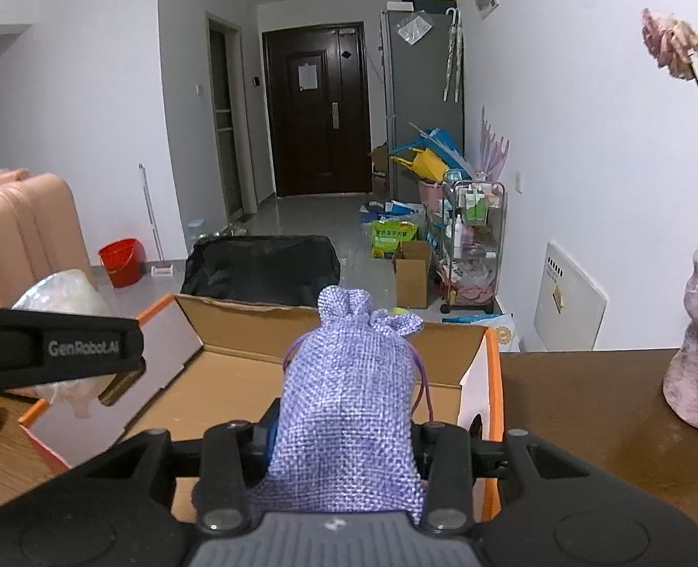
the table located at <592, 399> observed depth: 0.30 m
the point at <519, 283> depth from viewpoint: 1.53 m
viewer distance to the pouch located at <351, 399>: 0.10 m
which nearer the point at <126, 55> vs the point at <584, 429>: the point at <584, 429>
the pouch located at <351, 399> ↔ the point at <126, 55> distance: 2.93 m
d(the point at <519, 283>, the table located at <592, 399>): 1.33 m
the point at <253, 134> camera range: 3.80 m
